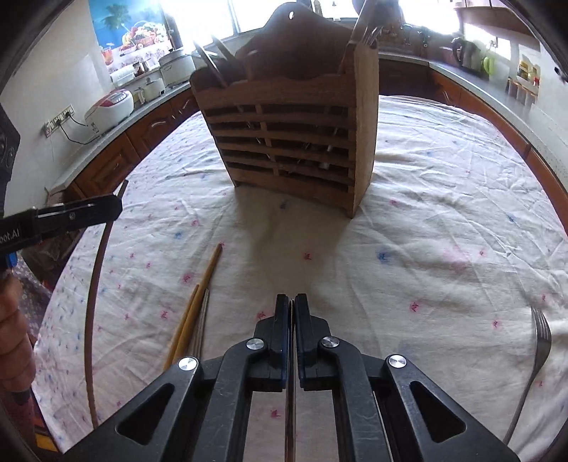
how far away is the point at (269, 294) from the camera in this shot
15.2 cm.
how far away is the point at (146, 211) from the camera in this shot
24.9 cm.
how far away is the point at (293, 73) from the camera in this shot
13.1 cm.
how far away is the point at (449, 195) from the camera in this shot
17.6 cm.
